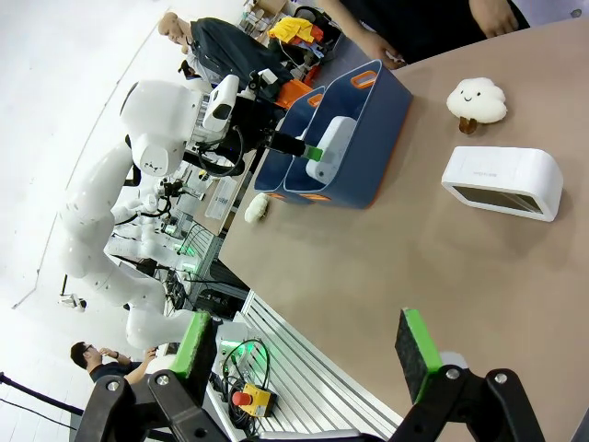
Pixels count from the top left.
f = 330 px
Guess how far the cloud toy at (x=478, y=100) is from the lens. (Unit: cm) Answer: ~37.2cm
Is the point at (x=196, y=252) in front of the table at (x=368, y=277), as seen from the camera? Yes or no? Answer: no
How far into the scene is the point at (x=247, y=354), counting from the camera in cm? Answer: ~107.2cm
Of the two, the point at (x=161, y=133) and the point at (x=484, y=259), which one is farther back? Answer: the point at (x=161, y=133)
